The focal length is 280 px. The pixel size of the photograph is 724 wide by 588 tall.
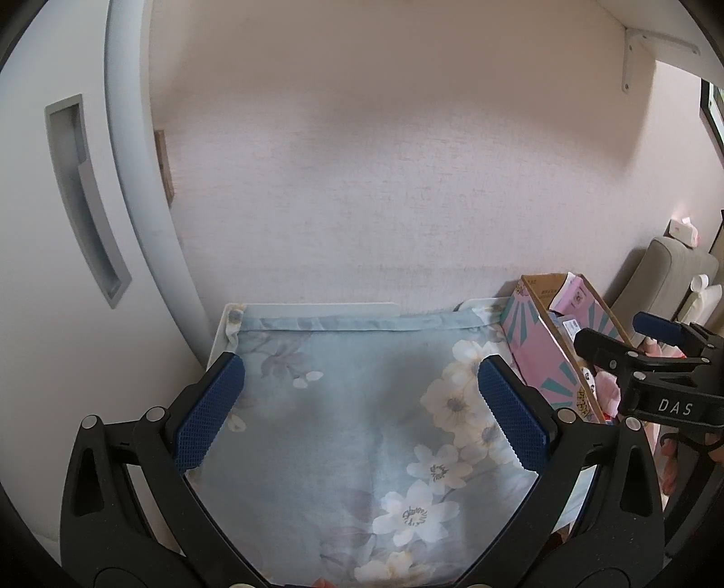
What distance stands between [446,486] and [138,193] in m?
0.514

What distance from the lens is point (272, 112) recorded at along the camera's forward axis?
208 millimetres

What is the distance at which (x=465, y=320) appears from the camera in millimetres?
406

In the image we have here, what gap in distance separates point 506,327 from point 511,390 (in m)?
0.394

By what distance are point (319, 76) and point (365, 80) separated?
0.140 feet

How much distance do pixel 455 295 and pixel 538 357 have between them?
16.0 centimetres

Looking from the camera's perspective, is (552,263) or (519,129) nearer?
(519,129)

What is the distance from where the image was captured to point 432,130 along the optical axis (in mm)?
235

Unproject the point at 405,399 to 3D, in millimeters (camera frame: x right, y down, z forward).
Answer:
(64, 147, 366)

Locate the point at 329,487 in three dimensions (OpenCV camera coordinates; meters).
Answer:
(-0.035, 0.223, 0.264)

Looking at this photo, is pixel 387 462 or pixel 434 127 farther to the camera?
pixel 387 462

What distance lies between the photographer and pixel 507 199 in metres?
0.287

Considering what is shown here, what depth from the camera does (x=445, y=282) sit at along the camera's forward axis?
0.356m

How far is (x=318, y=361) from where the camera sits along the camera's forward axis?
39.3 cm

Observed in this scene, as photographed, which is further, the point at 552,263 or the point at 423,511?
the point at 552,263

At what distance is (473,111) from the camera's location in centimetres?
22.1

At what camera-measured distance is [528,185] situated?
0.276m

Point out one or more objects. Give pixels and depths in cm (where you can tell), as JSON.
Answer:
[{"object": "light blue floral cloth", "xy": [353, 407], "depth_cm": 35.2}, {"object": "recessed handle", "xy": [81, 199]}]
